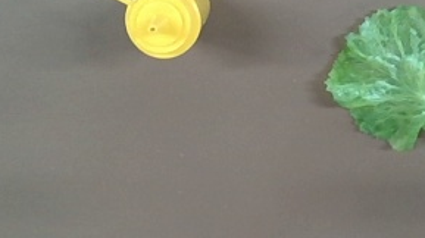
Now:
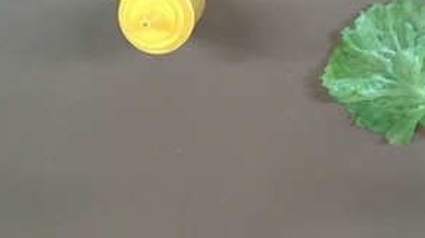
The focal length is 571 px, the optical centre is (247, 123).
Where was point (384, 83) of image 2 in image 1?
[388, 88]
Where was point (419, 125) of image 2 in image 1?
[422, 131]
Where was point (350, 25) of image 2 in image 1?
[355, 31]
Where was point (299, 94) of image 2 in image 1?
[303, 99]
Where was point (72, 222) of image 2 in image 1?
[75, 225]
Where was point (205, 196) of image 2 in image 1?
[208, 199]
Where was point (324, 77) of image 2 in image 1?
[328, 82]
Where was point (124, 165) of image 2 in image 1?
[127, 168]
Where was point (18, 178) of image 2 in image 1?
[21, 180]
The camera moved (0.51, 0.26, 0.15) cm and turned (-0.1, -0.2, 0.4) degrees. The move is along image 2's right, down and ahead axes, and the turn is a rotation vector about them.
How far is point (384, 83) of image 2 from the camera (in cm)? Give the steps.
Match in image 1: (388, 88)
Lens distortion: small
With the camera's turn undone = (388, 88) rotated by (0.1, 0.2, -0.4) degrees = (390, 86)
Disparity in x = 390 - 384 = 6 px, too small to triangulate
Depth ≈ 49.0 cm
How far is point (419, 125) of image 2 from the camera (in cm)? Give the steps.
Match in image 1: (422, 131)
Lens distortion: small
With the camera's turn undone = (422, 131) rotated by (0.1, 0.2, -0.4) degrees = (424, 129)
Disparity in x = 424 - 419 = 5 px, too small to triangulate
Depth ≈ 52.2 cm
